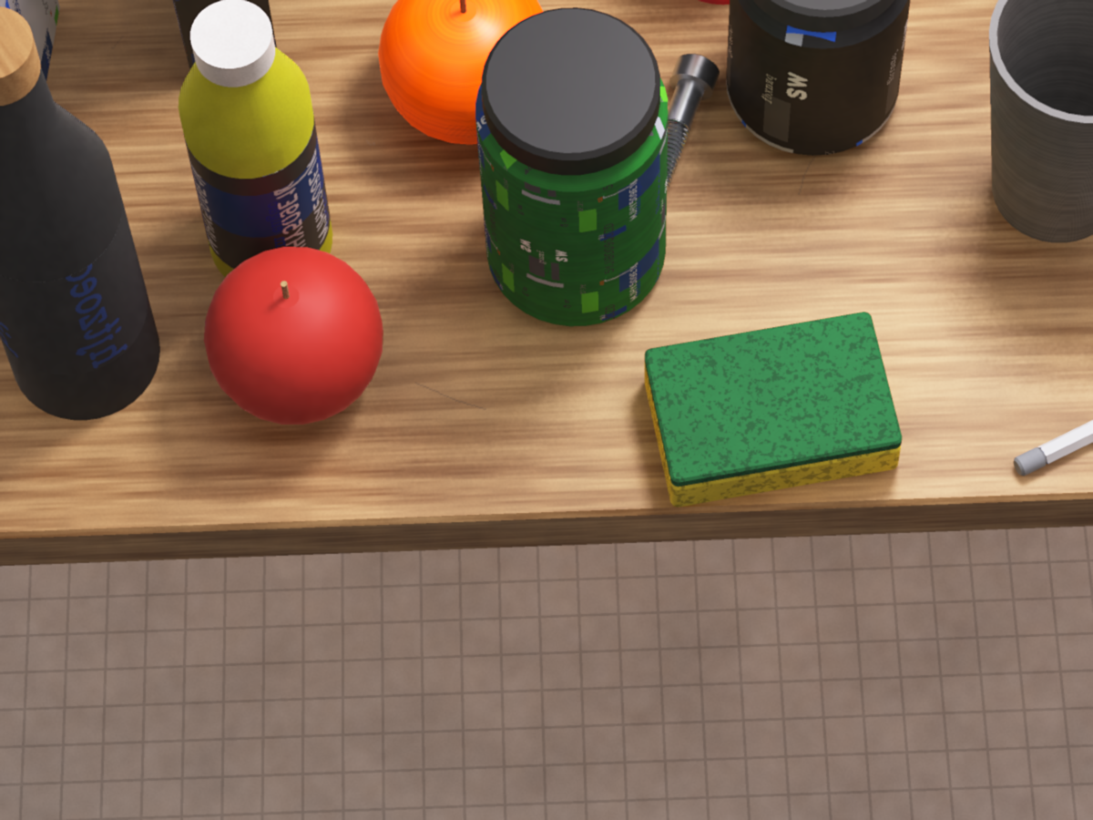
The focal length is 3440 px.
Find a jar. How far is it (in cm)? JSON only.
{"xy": [573, 166], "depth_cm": 127.2}
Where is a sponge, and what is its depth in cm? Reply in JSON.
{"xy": [771, 409], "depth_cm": 133.8}
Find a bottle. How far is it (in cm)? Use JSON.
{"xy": [251, 139], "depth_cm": 129.4}
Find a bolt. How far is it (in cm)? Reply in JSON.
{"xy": [686, 101], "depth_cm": 141.4}
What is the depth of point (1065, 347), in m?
1.376
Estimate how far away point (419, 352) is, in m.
1.382
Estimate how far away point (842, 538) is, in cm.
203.5
